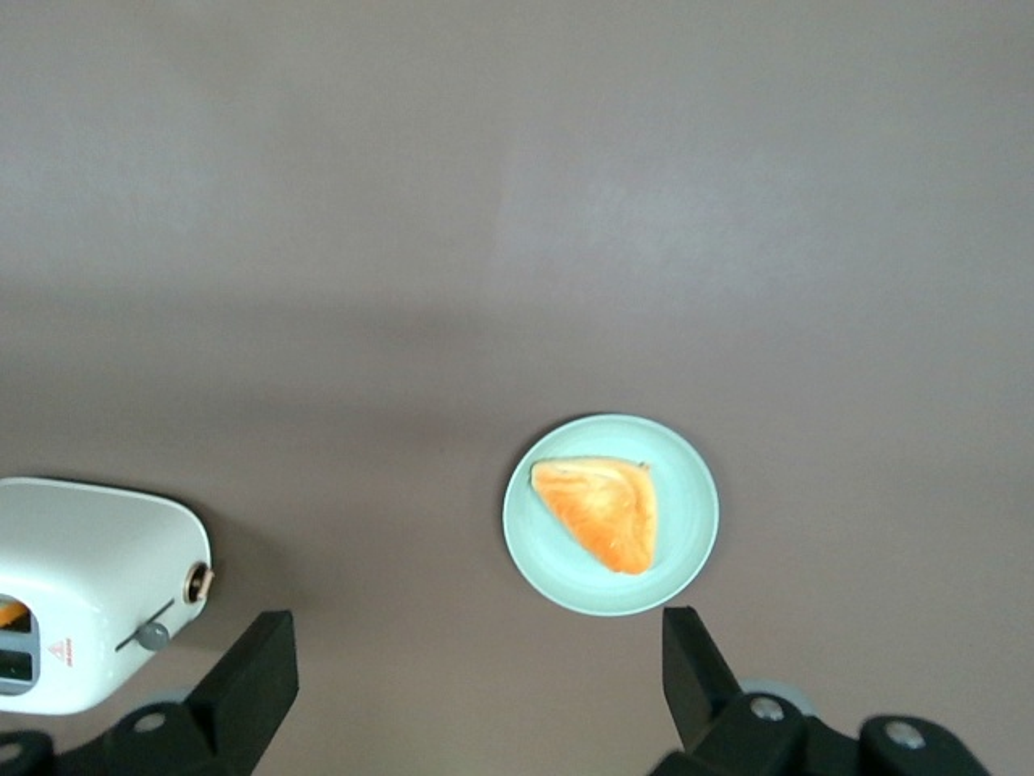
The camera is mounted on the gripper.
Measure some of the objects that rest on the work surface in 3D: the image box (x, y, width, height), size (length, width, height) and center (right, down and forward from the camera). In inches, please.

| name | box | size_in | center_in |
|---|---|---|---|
| light green plate | [502, 414, 217, 202] | [7.8, 7.5, 0.7] | [3.5, 4.8, 23.3] |

